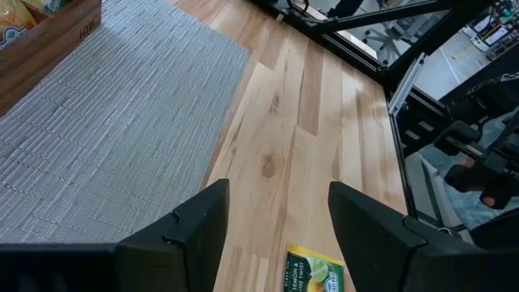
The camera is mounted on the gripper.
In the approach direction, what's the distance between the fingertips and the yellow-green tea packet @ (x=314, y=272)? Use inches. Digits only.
5.0
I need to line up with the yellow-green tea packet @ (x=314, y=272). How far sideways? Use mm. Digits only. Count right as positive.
48
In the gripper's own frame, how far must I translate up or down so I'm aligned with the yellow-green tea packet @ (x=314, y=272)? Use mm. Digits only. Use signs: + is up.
-170
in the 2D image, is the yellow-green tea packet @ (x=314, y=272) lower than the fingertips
yes
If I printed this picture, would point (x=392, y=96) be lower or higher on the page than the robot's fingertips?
higher
